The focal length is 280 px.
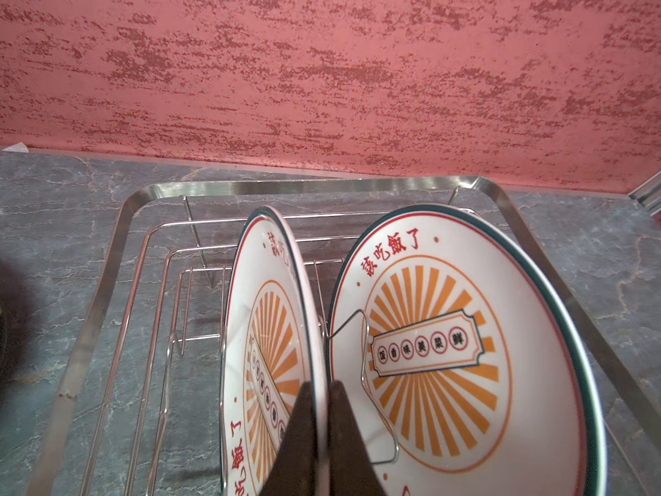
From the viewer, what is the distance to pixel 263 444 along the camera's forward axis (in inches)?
6.02

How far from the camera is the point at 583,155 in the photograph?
0.432m

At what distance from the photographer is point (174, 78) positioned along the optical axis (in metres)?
0.307

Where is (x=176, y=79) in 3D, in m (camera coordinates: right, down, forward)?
(-0.178, -0.181, 0.308)

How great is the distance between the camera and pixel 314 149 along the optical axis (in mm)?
394

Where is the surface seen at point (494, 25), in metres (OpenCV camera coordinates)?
(0.165, -0.211, 0.285)

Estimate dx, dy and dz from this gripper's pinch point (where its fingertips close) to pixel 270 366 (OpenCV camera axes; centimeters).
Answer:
(-2.8, 1.4, 6.0)

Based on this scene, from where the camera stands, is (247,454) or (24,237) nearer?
(247,454)

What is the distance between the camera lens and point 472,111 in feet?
1.179

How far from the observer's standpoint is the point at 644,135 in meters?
0.410

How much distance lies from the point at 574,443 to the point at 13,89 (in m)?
0.557

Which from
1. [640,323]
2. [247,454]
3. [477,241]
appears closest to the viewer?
[477,241]

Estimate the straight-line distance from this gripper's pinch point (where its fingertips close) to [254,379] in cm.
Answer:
9.0

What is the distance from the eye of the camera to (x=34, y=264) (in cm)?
26.6

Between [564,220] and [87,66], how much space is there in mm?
632

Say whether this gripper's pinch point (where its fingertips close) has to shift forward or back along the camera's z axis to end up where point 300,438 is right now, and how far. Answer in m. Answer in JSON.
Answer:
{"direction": "back", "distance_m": 0.023}

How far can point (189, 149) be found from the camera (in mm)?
386

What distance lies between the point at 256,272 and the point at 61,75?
13.64 inches

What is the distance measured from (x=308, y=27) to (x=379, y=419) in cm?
33.2

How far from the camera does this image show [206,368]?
0.242 meters

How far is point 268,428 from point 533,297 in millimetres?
140

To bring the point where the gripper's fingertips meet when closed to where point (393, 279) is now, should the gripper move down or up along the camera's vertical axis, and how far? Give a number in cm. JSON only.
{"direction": "up", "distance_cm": 2.8}

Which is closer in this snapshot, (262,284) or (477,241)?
(477,241)

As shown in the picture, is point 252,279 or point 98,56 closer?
point 252,279

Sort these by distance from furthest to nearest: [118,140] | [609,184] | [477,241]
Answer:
[609,184]
[118,140]
[477,241]

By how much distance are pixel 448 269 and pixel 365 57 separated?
252mm

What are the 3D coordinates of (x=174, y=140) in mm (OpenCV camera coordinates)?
(-217, -139, 373)
